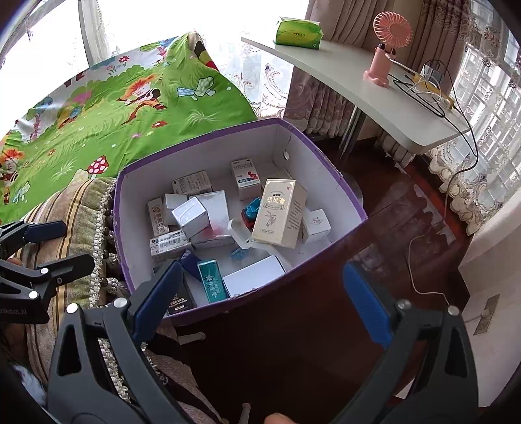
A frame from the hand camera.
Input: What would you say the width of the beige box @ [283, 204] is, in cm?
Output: 6.3
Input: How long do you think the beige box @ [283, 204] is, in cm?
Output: 9.6
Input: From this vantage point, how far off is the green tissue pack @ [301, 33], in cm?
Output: 40.8
